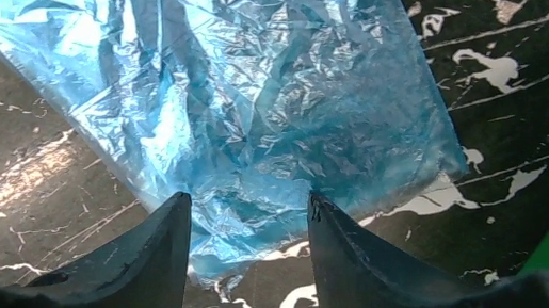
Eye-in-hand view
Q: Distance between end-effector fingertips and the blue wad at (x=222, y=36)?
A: That's about 2.3 inches.
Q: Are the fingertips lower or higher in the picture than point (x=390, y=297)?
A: The fingertips are higher in the picture.
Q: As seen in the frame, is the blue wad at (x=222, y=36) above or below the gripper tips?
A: The blue wad at (x=222, y=36) appears above the gripper tips in the frame.
